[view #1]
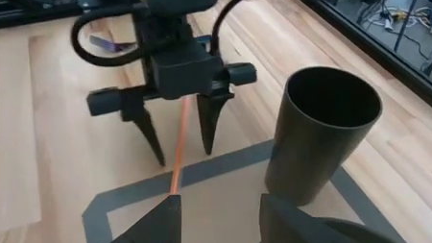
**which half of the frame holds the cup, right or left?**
right

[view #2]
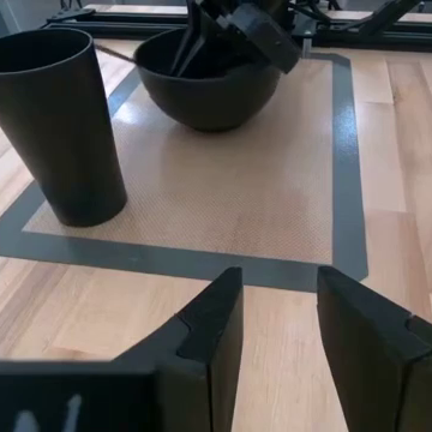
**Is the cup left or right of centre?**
left

